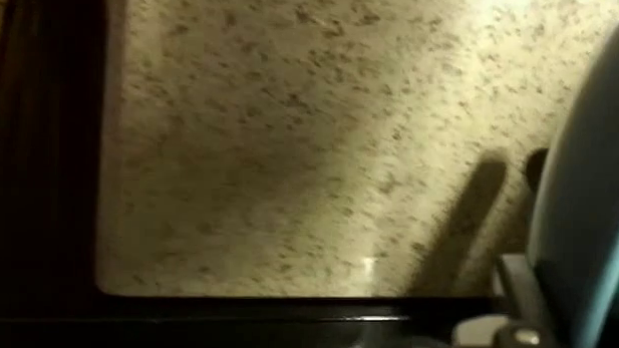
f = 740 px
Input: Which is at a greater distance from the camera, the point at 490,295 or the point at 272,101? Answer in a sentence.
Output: Measured from the camera, the farther of the point at 490,295 and the point at 272,101 is the point at 272,101.
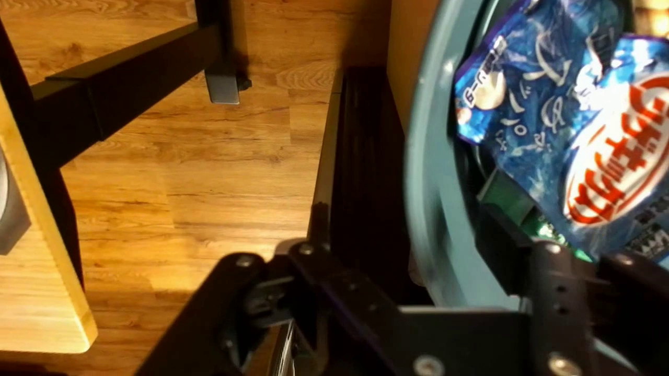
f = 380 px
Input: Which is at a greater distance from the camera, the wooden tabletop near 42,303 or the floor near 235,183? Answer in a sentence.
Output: Measured from the camera, the farther of the wooden tabletop near 42,303 and the floor near 235,183 is the floor.
